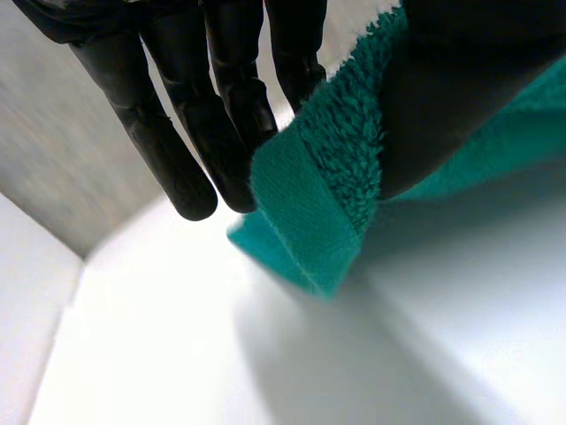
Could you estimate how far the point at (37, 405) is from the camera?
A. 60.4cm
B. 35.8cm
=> B.
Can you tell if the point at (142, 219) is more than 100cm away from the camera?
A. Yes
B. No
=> B.
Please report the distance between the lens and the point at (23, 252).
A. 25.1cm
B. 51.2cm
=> B.
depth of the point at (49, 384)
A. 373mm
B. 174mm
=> A.
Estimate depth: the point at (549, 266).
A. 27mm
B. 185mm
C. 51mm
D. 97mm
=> B.
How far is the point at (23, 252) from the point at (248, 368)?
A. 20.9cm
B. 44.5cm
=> B.
